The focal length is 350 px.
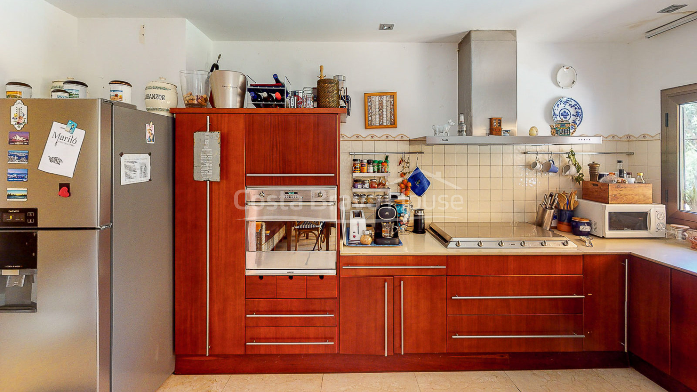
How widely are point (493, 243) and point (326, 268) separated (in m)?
1.12

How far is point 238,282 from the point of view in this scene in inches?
88.3

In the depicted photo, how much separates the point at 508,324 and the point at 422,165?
1.36 metres

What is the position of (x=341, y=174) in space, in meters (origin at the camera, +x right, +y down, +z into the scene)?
(-0.06, -0.19, 2.94)

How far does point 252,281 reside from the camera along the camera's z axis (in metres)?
2.25

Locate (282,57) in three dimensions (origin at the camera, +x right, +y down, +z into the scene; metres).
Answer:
(-0.55, -1.15, 2.88)

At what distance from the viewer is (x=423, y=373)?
2.32 metres

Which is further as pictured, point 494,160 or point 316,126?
point 494,160

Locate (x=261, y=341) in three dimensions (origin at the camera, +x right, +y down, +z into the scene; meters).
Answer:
(-0.57, 0.95, 2.26)

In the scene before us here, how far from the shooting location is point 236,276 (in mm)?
2242

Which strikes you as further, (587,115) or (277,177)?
(587,115)

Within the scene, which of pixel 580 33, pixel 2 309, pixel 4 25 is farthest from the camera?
pixel 580 33

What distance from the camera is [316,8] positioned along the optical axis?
2273 mm

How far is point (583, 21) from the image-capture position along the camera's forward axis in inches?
99.2

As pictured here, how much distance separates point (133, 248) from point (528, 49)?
3286mm

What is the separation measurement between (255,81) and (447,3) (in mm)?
1566

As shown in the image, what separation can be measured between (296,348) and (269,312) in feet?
0.96

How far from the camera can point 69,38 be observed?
2.41m

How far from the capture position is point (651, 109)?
110 inches

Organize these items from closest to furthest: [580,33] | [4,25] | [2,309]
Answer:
[2,309] < [4,25] < [580,33]

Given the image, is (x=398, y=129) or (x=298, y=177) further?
(x=398, y=129)

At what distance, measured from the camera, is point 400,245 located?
238cm

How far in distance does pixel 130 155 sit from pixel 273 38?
1.55 m
